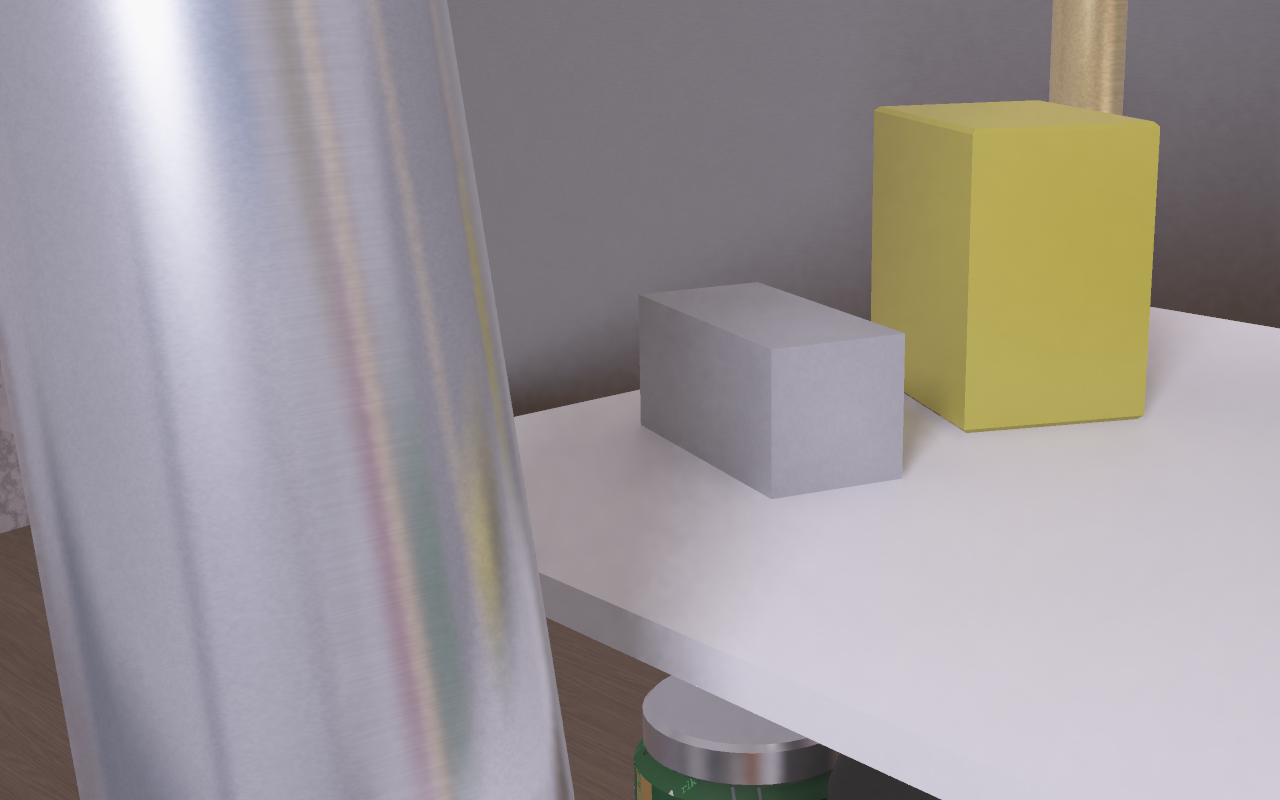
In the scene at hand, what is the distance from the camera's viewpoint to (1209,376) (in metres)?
0.39

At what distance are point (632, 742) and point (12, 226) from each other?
267.1cm

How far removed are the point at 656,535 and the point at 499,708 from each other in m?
0.12

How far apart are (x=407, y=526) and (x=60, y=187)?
0.141ft

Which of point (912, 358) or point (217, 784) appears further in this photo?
point (912, 358)

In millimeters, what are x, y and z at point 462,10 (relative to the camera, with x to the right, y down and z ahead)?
(-434, -951, 4340)

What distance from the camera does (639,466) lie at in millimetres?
327

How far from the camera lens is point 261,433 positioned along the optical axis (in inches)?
6.17

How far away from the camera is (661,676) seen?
118.94 inches

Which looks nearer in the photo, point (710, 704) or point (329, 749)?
point (329, 749)

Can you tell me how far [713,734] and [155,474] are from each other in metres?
0.43

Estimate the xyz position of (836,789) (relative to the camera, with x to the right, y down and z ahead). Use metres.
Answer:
(0.060, 0.119, 0.541)

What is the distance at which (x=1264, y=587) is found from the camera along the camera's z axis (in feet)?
0.86

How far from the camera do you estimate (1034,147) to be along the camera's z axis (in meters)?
0.33

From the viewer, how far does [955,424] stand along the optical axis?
347 mm

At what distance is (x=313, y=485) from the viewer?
0.517ft
